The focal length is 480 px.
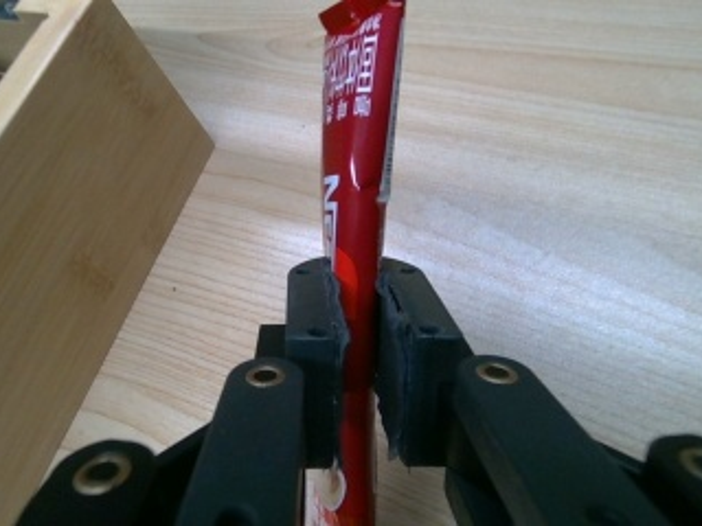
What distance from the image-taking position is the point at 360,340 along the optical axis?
3.53 inches

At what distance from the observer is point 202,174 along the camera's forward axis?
18.8 cm

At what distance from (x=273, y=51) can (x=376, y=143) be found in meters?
0.15

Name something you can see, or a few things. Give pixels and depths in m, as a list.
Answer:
- box wall (12,264): 0.122 m
- packet (356,207): 0.085 m

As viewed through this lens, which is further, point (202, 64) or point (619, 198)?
point (202, 64)

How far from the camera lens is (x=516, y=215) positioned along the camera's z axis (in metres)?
0.16

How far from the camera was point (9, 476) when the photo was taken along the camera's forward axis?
13.8 centimetres

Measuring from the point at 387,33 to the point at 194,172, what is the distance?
0.413 feet

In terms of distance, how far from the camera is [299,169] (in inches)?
7.06

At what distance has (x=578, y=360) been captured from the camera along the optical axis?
13.7 centimetres

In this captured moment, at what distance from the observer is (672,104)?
0.16 meters

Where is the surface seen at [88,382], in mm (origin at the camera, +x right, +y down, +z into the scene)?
(-92, 42, 159)

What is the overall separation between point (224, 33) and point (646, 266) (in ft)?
0.64

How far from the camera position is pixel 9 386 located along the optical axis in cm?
13.1

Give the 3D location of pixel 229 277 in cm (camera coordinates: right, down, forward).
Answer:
(-4.4, 0.5, 16.7)

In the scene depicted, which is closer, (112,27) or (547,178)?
(112,27)

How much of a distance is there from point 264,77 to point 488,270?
124 mm

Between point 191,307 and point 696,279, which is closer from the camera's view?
point 696,279
